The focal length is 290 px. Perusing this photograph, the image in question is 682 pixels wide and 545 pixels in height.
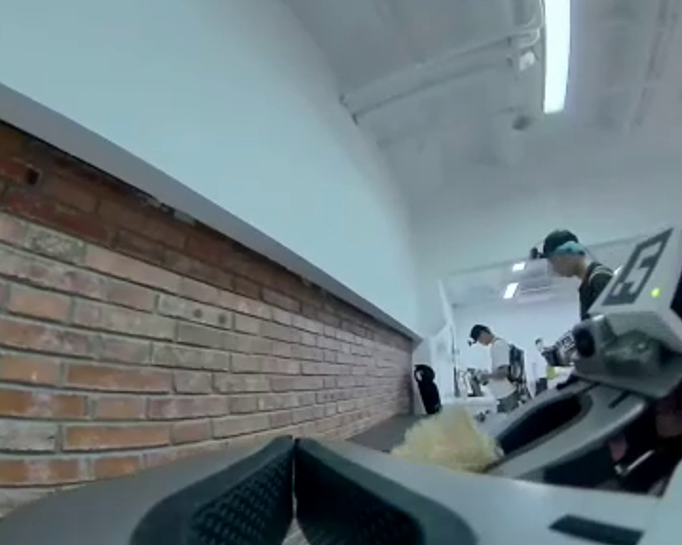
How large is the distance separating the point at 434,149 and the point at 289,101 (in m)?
2.209

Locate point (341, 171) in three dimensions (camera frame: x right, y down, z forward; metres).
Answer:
(0.009, -0.547, 1.535)

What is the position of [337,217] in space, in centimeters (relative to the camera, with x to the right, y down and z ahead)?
(-1.5, -25.7, 133.5)

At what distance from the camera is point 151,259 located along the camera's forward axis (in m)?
0.578

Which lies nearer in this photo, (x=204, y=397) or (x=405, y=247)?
(x=204, y=397)

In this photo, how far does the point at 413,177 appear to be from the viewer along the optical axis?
10.829ft

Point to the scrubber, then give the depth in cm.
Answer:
[447,439], 13.2 cm

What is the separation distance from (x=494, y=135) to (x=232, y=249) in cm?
317.5

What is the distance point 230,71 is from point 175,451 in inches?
43.88

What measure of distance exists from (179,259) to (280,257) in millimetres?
355

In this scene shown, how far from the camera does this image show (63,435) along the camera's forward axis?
0.314m

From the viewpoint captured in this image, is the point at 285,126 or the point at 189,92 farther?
the point at 285,126

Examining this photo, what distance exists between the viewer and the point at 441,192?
353.7 centimetres

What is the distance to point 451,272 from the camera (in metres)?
3.203

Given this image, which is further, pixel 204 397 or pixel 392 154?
pixel 392 154

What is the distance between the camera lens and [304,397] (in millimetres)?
1049

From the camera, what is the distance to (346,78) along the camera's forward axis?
6.883ft

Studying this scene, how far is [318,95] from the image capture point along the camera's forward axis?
59.00 inches
